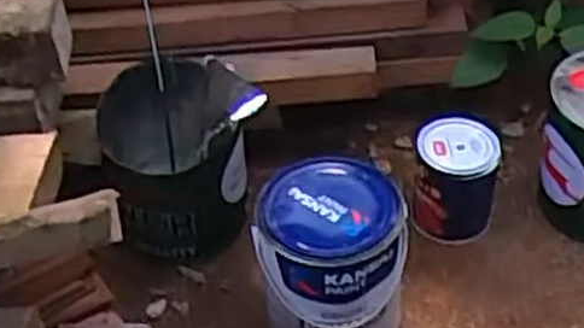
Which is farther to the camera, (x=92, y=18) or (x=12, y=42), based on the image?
(x=92, y=18)

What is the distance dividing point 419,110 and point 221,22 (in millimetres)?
316

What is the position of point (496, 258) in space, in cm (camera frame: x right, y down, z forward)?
(26.9, 12.5, 121.0)

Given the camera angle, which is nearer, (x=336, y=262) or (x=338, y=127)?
(x=336, y=262)

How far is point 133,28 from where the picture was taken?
1.305 metres

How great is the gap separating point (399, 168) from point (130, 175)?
426 mm

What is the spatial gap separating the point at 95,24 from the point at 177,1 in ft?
0.395

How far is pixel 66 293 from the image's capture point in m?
1.197

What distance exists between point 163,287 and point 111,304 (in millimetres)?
69

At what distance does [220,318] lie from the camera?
116.9 centimetres

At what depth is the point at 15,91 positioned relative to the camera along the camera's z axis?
116.7cm

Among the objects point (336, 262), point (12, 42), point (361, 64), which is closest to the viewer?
point (336, 262)

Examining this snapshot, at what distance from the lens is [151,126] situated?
4.324ft

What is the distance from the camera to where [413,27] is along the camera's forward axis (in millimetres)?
1300

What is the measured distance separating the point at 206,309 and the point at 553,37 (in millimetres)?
604

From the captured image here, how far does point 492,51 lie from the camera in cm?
129.5

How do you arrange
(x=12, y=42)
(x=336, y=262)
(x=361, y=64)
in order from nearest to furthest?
(x=336, y=262)
(x=12, y=42)
(x=361, y=64)

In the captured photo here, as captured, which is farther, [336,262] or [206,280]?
[206,280]

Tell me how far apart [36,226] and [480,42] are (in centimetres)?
71.8

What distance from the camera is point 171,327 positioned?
116.1cm

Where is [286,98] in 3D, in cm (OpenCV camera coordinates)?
(-0.7, -9.1, 128.6)

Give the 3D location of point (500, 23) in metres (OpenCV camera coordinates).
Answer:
(0.287, -0.194, 1.264)

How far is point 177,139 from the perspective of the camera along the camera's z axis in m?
1.335
